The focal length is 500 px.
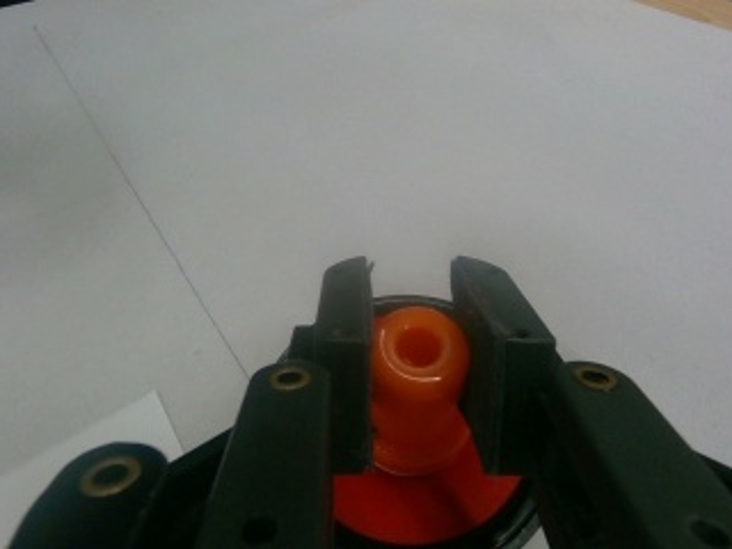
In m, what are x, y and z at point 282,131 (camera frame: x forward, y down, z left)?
(0.213, -0.061, 0.036)

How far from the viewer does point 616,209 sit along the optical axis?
170 mm

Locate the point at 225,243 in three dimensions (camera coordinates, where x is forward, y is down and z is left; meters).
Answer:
(0.169, -0.010, 0.048)

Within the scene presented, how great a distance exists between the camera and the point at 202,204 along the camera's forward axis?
7.21 inches

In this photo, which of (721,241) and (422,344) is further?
(721,241)

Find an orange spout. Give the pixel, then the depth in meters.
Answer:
[415,383], 0.088 meters

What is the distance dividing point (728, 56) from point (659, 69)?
0.04 meters

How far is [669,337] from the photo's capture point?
0.13 meters

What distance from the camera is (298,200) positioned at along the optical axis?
182 mm

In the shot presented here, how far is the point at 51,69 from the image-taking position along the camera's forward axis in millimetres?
262

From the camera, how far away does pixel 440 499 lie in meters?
0.08

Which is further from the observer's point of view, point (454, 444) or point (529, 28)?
point (529, 28)

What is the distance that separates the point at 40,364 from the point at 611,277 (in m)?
0.17

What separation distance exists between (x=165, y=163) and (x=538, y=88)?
16.8cm

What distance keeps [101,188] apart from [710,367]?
0.21m

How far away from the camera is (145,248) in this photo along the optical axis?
16.9cm

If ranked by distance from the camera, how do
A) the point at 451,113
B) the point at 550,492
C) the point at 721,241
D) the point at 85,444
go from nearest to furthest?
the point at 550,492 → the point at 85,444 → the point at 721,241 → the point at 451,113

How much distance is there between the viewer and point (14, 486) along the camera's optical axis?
0.383 ft
